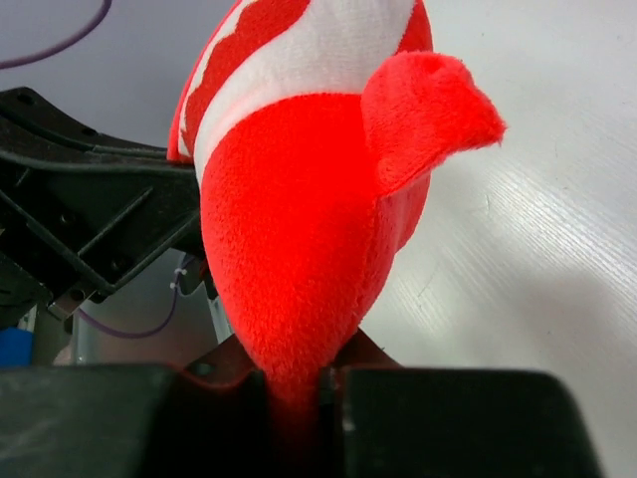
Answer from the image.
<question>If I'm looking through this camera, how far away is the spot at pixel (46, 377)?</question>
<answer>Approximately 3.4 centimeters</answer>
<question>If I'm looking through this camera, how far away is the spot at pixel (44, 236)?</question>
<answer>Approximately 17.2 centimeters</answer>
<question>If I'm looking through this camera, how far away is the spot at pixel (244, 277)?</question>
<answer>Approximately 8.7 centimeters</answer>
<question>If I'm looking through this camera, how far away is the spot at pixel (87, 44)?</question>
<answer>Approximately 62.4 centimeters</answer>
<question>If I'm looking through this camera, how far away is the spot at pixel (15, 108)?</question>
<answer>Approximately 18.1 centimeters</answer>
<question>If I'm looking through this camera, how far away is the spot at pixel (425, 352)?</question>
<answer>Approximately 32.2 centimeters</answer>
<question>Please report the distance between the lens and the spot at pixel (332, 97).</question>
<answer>Approximately 9.8 centimeters</answer>
